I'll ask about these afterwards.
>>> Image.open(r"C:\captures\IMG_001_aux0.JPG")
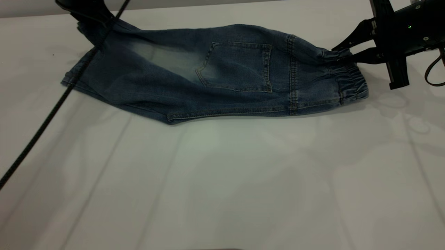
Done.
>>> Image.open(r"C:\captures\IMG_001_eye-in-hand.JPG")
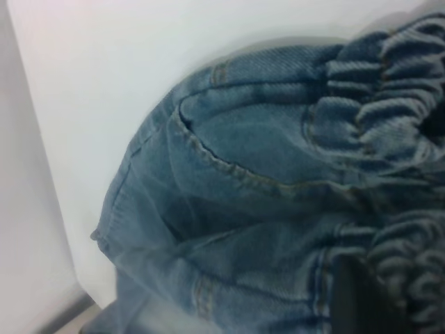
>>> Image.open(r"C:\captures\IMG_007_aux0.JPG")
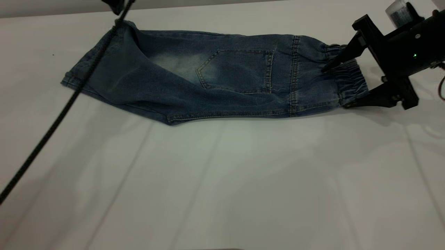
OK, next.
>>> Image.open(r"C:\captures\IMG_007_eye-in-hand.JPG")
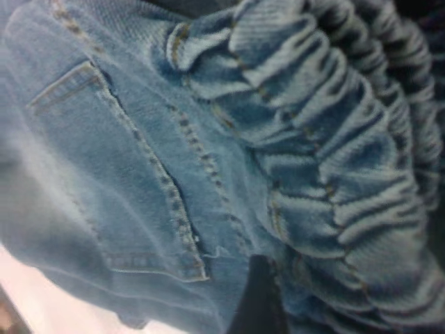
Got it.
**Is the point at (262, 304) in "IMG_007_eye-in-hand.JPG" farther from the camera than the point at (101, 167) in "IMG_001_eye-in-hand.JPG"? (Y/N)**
N.

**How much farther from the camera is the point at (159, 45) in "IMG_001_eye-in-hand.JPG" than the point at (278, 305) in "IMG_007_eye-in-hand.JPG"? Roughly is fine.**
18 cm.

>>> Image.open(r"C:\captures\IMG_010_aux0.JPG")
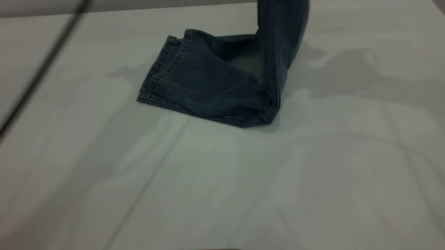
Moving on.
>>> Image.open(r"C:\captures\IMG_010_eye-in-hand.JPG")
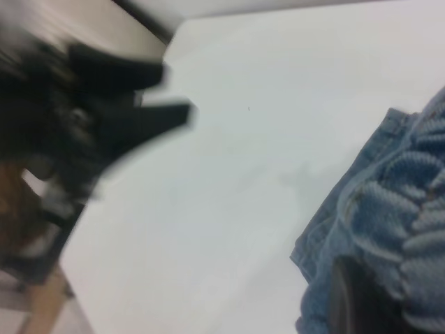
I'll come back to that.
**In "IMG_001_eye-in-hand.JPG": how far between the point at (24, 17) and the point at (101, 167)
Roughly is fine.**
Approximately 16 cm.

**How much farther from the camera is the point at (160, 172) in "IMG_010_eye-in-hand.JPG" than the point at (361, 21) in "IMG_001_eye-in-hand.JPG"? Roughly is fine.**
63 cm.

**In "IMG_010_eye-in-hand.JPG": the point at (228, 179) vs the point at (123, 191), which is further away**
The point at (123, 191).

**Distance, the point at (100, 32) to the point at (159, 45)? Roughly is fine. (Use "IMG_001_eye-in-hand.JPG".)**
Approximately 7 cm.

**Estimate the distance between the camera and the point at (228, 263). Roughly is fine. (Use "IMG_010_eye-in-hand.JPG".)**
Approximately 57 cm.

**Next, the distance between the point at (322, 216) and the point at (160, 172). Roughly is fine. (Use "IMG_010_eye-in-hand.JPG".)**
Approximately 40 cm.

